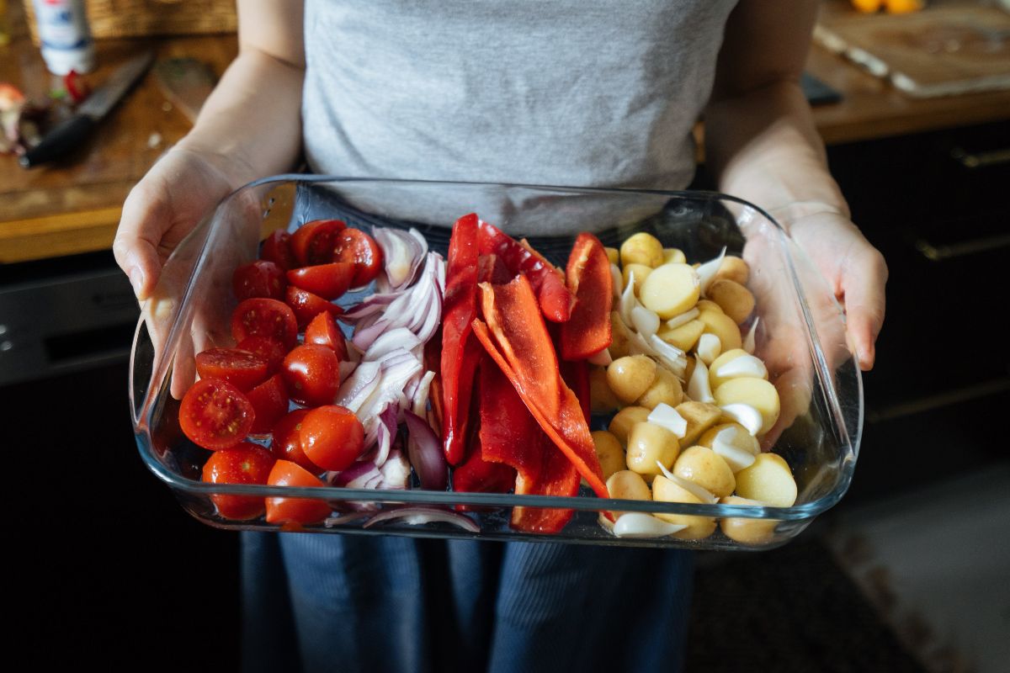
How much is the width of the red cherry tomato at (238,472) in m? Just about 0.033 metres.
In the real world, how long is the peeled garlic clove at (645,526) in m? Maybe 0.030 metres.
Let me know the depth of the kitchen knife. I need it in m. It's roughly 0.900 metres from the lens.
